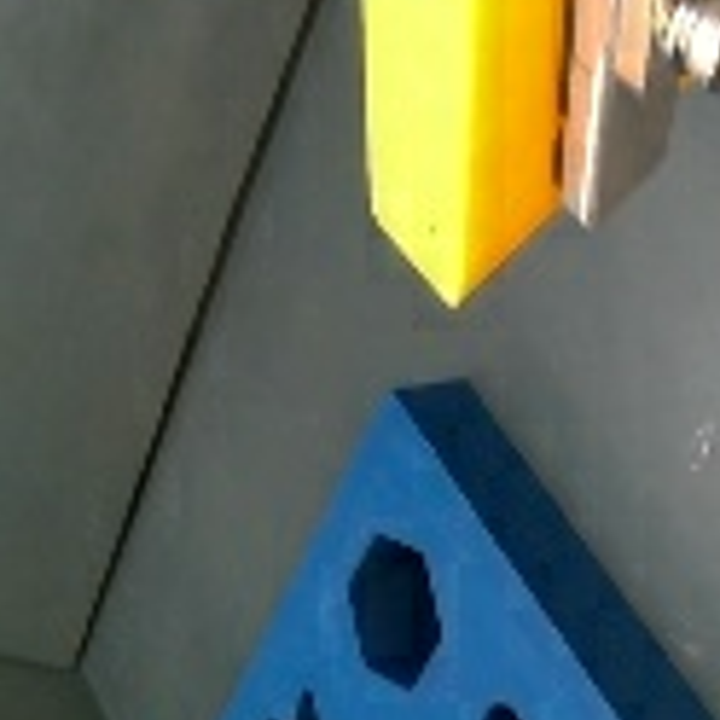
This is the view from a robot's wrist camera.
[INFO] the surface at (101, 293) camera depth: 18.4 inches
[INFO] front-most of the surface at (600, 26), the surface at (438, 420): The surface at (600, 26)
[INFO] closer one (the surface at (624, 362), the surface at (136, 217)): The surface at (624, 362)
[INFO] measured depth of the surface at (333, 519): 14.2 inches
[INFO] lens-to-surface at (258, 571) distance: 18.1 inches
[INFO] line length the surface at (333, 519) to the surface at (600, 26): 10.3 inches
